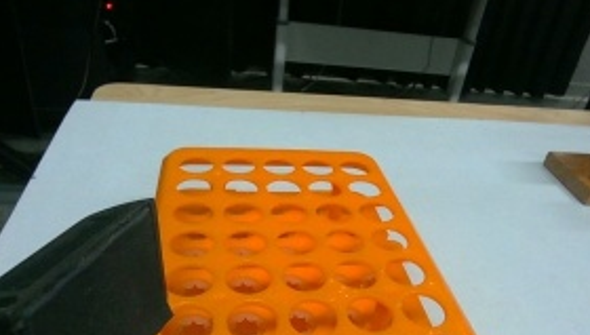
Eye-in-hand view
Judging by eye, the spot at pixel (123,70) is 1.88 m from the camera.
From the lens, the orange rack near (308,304) is about 0.18 m away.
Looking through the camera, the spot at pixel (498,329) is about 0.23 m away.
The spot at pixel (466,87) lies at roughly 2.44 m from the camera.
In camera coordinates, the spot at pixel (74,47) has a depth of 1.36 m.
In this image, the depth of the spot at pixel (264,140) is roughly 0.40 m.
